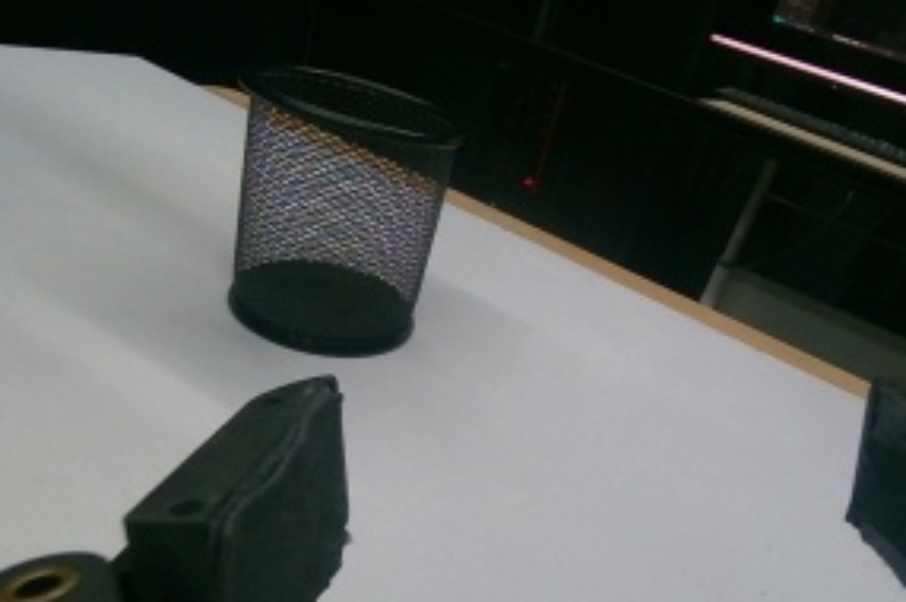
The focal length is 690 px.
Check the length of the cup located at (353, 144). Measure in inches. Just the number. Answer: 4.8
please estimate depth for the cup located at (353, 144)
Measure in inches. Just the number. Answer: 9.8
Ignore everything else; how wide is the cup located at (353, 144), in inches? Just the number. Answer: 3.1
